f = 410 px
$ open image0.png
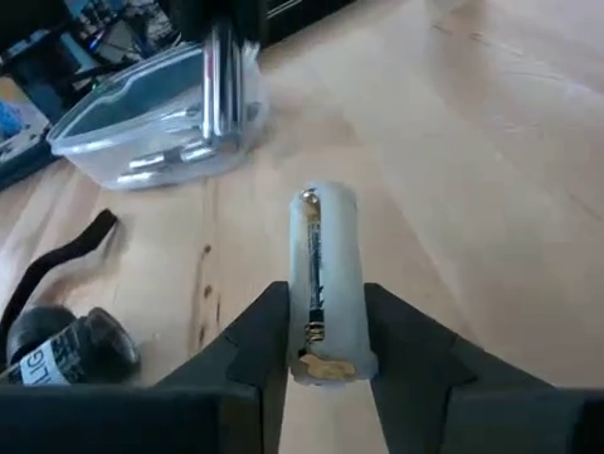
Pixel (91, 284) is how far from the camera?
Approx. 210 millimeters
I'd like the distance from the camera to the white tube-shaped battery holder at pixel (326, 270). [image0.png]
Approx. 97 millimeters
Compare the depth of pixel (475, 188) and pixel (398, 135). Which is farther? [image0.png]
Pixel (398, 135)
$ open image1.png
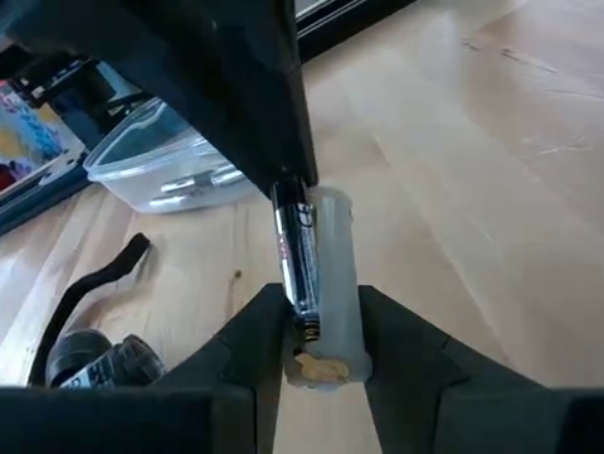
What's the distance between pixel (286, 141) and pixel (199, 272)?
Approx. 111 millimeters
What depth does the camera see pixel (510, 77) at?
Approx. 202 millimeters
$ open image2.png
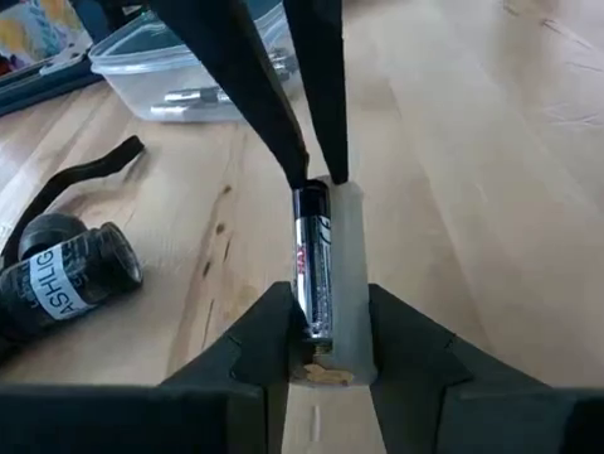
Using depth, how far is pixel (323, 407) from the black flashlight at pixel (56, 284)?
Approx. 104 millimeters
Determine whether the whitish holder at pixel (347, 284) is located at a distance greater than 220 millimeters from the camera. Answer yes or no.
No
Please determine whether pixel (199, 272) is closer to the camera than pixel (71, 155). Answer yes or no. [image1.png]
Yes
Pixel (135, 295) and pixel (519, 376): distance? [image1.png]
Approx. 200 millimeters
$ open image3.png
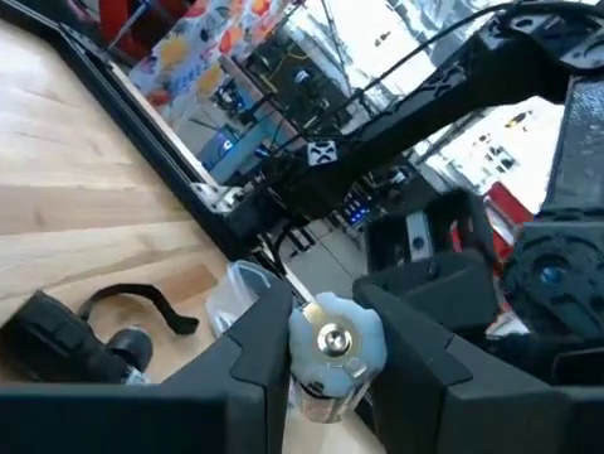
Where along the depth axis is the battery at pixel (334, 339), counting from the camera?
Approx. 82 millimeters
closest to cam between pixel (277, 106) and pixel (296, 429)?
Pixel (296, 429)
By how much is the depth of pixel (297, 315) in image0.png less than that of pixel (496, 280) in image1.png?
39 millimeters
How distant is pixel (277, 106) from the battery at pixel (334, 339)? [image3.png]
Approx. 2150 millimeters
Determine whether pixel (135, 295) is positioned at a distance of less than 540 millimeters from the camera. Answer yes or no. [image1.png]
Yes
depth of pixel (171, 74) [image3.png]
Approx. 2429 millimeters
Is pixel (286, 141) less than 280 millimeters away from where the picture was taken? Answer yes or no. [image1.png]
Yes
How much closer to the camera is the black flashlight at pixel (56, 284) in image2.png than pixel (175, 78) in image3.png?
2327 millimeters
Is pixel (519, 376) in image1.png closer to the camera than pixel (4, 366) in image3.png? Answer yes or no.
Yes
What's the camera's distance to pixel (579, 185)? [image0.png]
Approx. 128 millimeters
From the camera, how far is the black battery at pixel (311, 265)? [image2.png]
Approx. 97 millimeters
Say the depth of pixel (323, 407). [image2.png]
Approx. 109 millimeters
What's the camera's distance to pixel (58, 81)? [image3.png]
Approx. 463 millimeters
